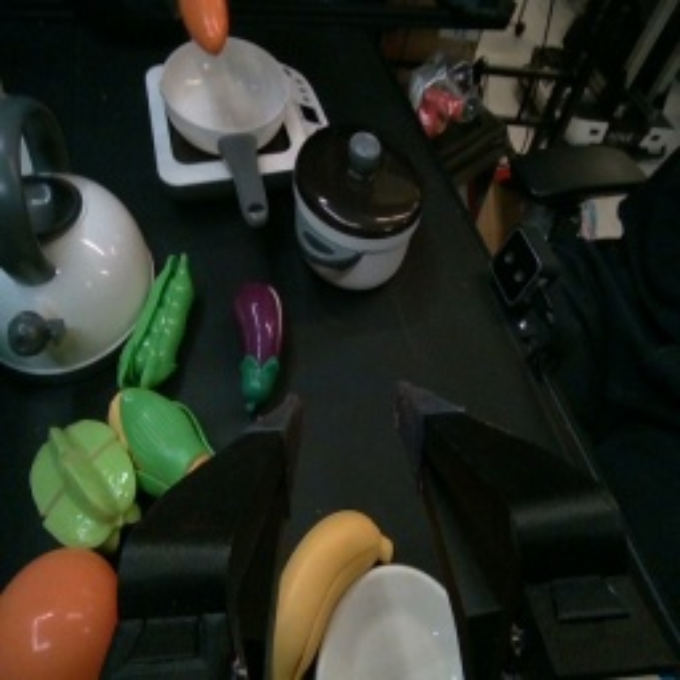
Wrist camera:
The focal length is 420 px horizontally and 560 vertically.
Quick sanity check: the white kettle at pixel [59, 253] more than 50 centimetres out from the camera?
Nope
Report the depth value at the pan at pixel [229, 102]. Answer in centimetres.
The pan at pixel [229, 102] sits about 38.7 centimetres away.
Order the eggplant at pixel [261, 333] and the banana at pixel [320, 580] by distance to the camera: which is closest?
That would be the banana.
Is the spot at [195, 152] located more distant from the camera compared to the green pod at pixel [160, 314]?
Yep
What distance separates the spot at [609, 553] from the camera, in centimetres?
About 7.2 centimetres from the camera.
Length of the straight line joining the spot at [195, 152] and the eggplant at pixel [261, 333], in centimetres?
About 16.1 centimetres, straight-line.
